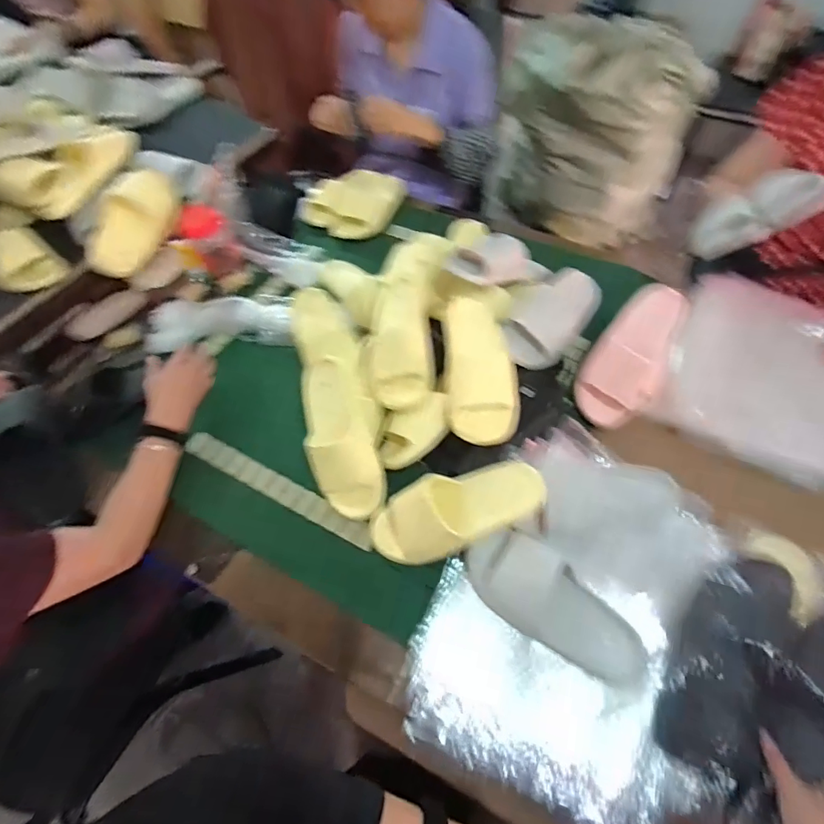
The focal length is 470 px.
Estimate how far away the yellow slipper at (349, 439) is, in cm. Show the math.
Edges: (334, 358), (353, 520)
Real size across the view ≈ 25.9 cm
Size in the image = √((353 − 334)² + (520 − 358)²) = 163 px
Depth = focal length × real size / size in the image = 470 × 25.9 / 163 = 74.7 cm
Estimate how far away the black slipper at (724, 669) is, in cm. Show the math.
Edges: (753, 557), (699, 772)
Real size across the view ≈ 26.3 cm
Size in the image = √((753 − 699)² + (772 − 557)²) = 222 px
Depth = focal length × real size / size in the image = 470 × 26.3 / 222 = 55.7 cm
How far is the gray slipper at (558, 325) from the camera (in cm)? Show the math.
Edges: (578, 270), (516, 364)
Real size across the view ≈ 20.3 cm
Size in the image = √((578 − 516)² + (364 − 270)²) = 113 px
Depth = focal length × real size / size in the image = 470 × 20.3 / 113 = 84.4 cm
